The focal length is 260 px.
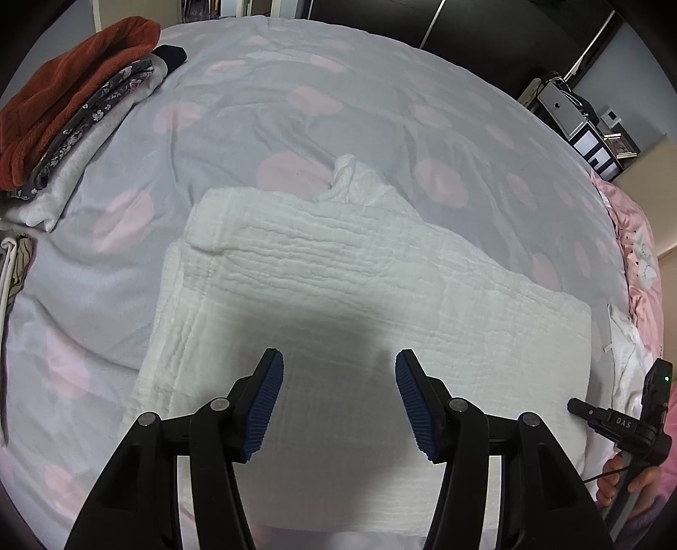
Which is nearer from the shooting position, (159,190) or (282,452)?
(282,452)

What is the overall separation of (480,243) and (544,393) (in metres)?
0.178

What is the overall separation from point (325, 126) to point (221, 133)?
111 mm

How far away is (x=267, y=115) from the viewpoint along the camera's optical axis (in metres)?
0.237

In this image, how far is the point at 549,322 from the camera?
0.706ft

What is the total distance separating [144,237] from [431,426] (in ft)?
0.749

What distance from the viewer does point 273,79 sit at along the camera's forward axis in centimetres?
26.6

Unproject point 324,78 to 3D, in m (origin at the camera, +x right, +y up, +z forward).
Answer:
(-0.019, 0.297, 0.286)

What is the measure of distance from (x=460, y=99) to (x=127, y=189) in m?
0.548

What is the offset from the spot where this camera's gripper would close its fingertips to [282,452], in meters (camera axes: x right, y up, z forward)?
(-0.033, -0.064, 0.003)

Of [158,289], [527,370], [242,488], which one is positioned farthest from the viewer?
[527,370]

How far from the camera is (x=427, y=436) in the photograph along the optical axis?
66 mm

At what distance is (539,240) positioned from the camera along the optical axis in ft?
0.900

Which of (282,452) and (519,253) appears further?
(519,253)

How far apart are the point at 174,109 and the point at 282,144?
0.544ft

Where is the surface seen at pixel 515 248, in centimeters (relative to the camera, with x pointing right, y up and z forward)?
(20.4, 4.4, 25.0)

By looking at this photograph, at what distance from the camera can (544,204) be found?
1.034 feet

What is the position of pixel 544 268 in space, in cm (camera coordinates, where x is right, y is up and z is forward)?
(26.4, 2.4, 25.8)

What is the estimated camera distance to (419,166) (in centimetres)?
25.6

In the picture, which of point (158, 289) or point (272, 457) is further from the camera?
point (158, 289)

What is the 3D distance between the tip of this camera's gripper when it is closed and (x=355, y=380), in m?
0.029

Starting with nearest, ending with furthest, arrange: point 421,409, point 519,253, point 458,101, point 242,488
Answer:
point 421,409 → point 242,488 → point 519,253 → point 458,101

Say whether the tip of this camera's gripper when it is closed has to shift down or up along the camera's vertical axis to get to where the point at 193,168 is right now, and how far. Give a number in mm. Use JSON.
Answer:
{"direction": "up", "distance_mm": 146}

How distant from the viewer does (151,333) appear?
14.9 cm

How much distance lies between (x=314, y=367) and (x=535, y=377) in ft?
0.738

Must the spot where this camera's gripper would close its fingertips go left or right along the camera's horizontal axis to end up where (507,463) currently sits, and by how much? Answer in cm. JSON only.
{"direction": "right", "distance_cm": 5.1}

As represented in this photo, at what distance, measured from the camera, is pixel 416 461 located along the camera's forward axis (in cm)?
14.7
